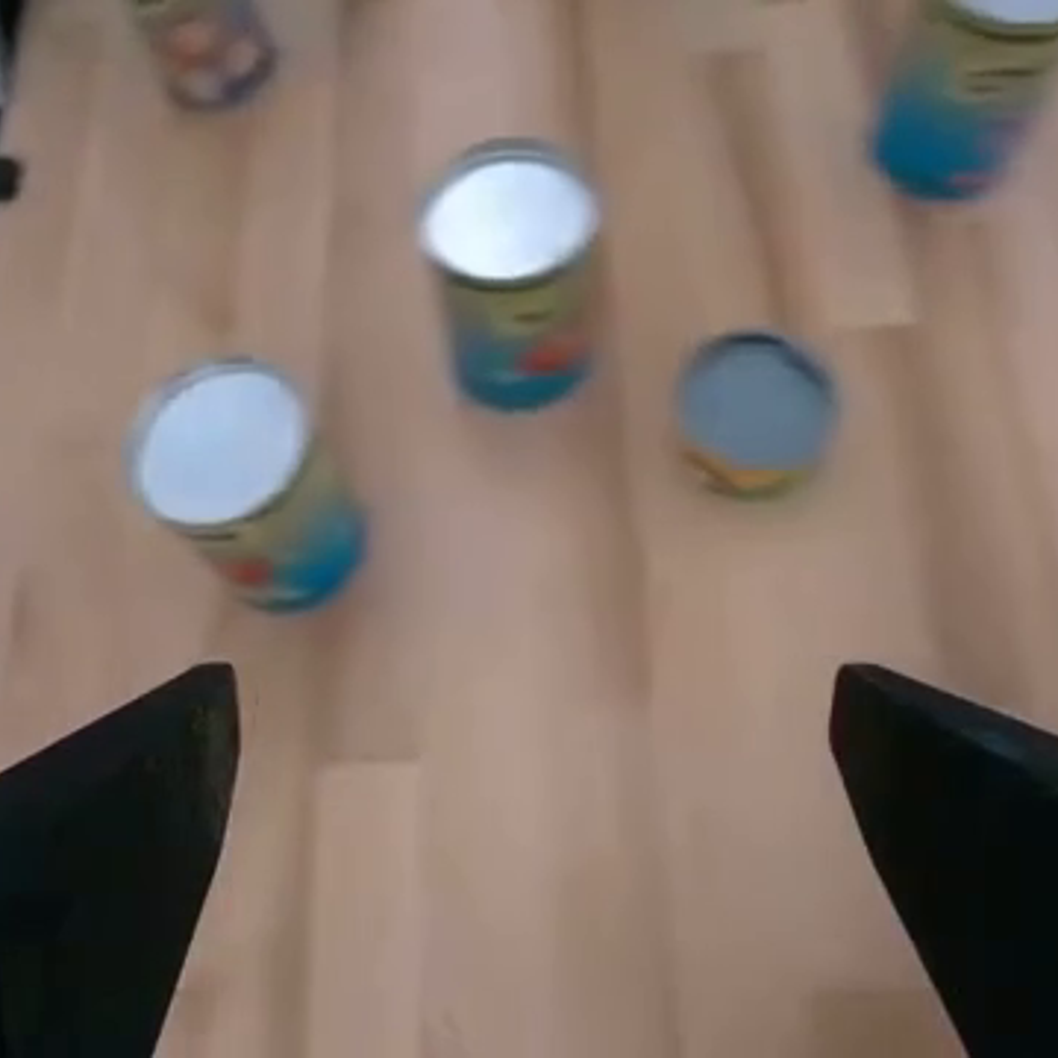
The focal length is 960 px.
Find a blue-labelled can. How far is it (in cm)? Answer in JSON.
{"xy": [509, 216], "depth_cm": 36.0}
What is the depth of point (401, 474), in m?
0.43
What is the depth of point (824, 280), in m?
0.44
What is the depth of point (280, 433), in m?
0.34
